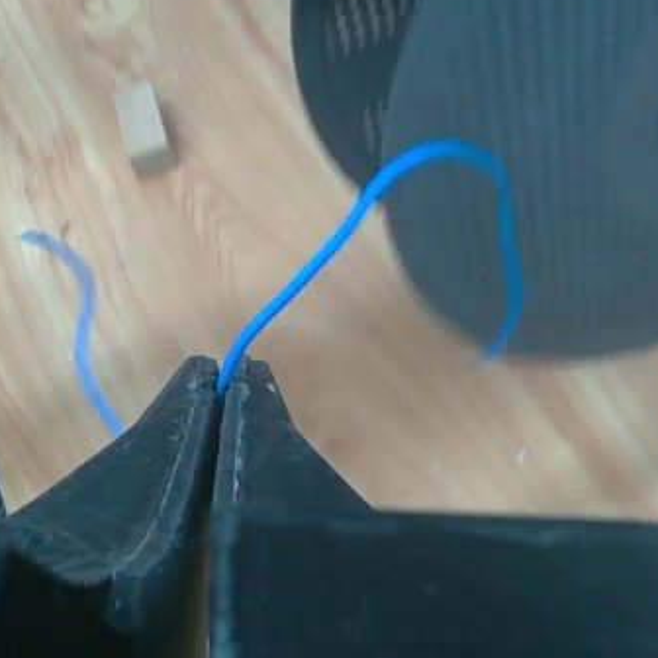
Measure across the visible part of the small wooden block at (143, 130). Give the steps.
Real size ≈ 5.5 cm
Opposite edges: (129, 86), (157, 170)
Size in the image = √((157 − 129)² + (170 − 86)²) = 89 px
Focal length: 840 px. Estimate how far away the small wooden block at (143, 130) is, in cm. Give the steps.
Depth = focal length × real size ÷ size in the image = 840 × 5.5 ÷ 89 = 51.9 cm
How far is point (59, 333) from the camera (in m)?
0.468
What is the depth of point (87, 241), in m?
0.490
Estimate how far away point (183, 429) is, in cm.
10.6
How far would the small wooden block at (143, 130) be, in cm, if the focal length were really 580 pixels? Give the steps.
Depth = focal length × real size ÷ size in the image = 580 × 5.5 ÷ 89 = 35.8 cm
